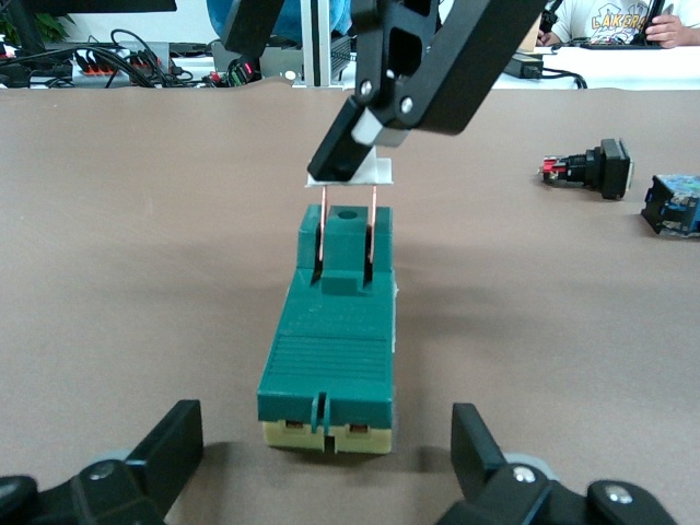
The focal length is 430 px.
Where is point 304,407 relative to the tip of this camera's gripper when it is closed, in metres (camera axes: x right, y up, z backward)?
(-0.005, 0.019, 0.033)

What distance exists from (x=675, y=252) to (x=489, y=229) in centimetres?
11.1

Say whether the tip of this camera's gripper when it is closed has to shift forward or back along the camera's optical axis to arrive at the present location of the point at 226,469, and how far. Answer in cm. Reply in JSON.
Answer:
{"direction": "back", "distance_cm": 2.4}

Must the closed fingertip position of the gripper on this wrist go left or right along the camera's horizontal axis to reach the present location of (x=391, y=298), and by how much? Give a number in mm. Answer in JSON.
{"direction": "right", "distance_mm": 25}

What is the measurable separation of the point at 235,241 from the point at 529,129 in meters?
0.371

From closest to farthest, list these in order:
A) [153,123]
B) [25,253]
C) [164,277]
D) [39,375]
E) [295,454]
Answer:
[295,454], [39,375], [164,277], [25,253], [153,123]

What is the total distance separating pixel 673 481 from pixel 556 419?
0.037 meters

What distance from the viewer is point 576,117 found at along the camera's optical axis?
521 mm

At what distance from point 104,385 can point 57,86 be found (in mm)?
776

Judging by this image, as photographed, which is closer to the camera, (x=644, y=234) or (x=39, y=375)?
(x=39, y=375)

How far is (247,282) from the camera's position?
0.230 m

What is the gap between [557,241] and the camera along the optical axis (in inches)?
10.54

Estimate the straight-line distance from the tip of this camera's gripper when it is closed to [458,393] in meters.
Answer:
0.053

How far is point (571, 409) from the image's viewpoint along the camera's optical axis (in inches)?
6.31

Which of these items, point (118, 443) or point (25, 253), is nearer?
point (118, 443)

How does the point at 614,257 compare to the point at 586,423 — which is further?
the point at 614,257

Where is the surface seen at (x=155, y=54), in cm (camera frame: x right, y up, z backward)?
(-36.7, 39.6, -78.0)

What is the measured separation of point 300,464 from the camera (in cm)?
14.1

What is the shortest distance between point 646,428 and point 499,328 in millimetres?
67

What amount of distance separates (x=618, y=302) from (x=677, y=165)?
0.255 m

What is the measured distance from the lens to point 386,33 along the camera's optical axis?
0.153 metres

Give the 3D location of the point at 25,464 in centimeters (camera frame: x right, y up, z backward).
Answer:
(-11.0, -6.6, -14.1)

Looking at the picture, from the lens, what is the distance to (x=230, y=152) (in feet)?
1.353

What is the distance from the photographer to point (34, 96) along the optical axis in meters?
0.630

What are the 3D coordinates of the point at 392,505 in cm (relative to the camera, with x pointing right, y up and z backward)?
(1.2, -7.3, -12.9)

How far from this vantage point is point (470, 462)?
125 mm

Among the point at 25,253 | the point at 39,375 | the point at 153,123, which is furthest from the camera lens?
the point at 153,123
